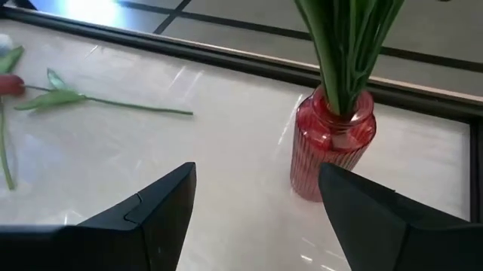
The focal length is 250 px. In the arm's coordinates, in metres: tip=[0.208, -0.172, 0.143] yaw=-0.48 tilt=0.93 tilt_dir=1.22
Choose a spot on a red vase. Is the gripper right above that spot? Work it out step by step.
Red vase: pixel (332, 143)
Spot straight below the gripper: (277, 234)
Offset right in the image ~ 0.040 m
Offset up in the image ~ 0.032 m
Image right, in the arm's axes = (cos(yaw), sin(yaw)) = (cos(-0.48), sin(-0.48)) = (0.887, -0.462)
Image up, in the arm's axes = (-sin(yaw), cos(yaw)) = (0.462, 0.887)
Move = offset right * image right + offset up * image up = 0.040 * (0.887, -0.462) + 0.032 * (0.462, 0.887) = (0.050, 0.010) m
Target = tip + move = (0.208, -0.172) + (0.050, 0.010) = (0.258, -0.162) m
Length of the move = sqrt(0.050**2 + 0.010**2) = 0.051 m
Lined up (within 0.02 m)? 0.051 >= 0.02, so no
